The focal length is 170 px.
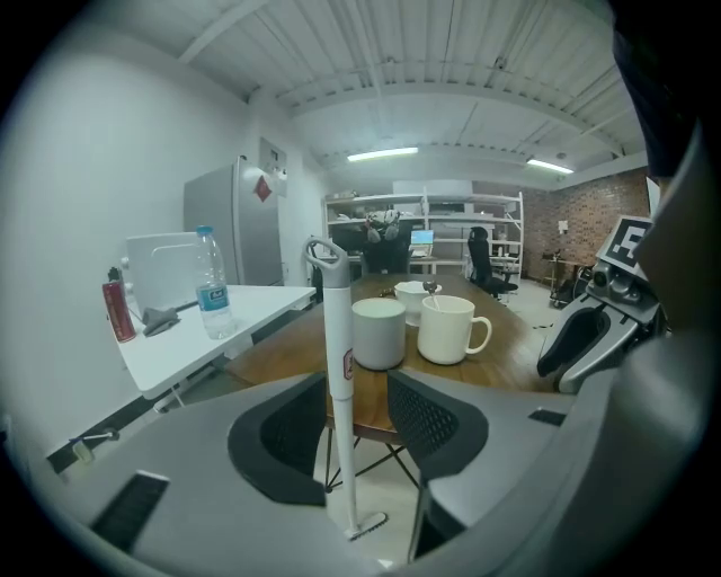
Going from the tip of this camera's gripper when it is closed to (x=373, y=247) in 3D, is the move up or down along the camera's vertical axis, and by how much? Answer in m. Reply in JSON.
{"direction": "up", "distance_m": 0.403}

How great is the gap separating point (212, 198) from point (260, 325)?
101.3 cm

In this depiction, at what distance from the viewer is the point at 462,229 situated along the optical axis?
4.06m

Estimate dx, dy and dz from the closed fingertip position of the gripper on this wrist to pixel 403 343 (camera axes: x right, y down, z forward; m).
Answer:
(0.067, 0.039, 0.135)

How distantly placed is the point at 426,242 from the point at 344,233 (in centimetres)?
156.2

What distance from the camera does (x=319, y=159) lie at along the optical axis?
3.05 meters

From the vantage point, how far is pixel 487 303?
468 mm

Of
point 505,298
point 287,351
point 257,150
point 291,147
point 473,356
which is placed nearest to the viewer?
point 473,356

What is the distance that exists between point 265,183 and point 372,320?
132.7 centimetres

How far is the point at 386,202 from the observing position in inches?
127.15

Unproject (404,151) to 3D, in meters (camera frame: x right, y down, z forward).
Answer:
(0.820, -2.124, 2.284)

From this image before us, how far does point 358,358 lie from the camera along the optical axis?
0.804 ft

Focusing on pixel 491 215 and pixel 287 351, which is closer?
pixel 287 351

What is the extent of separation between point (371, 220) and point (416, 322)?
128.9 cm

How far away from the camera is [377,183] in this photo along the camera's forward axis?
142.13 inches

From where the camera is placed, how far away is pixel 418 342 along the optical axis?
10.51 inches

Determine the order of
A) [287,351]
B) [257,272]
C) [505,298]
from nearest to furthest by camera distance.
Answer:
[287,351] → [257,272] → [505,298]

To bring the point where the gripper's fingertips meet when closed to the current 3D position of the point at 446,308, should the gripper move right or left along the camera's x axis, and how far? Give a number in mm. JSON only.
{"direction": "right", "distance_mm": 158}

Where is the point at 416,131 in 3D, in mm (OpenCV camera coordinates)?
(1059, -2593, 2231)

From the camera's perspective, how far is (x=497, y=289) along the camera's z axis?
171.8 cm

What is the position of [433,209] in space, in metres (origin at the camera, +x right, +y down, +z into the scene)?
(1.998, -1.871, 3.881)

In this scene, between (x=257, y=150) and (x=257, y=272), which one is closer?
(x=257, y=272)

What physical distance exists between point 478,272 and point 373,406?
2.28 metres

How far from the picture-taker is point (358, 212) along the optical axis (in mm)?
3694

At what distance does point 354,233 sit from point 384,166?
6.098 ft

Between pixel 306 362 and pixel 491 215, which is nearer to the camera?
pixel 306 362

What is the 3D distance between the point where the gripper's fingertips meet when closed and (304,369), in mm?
179
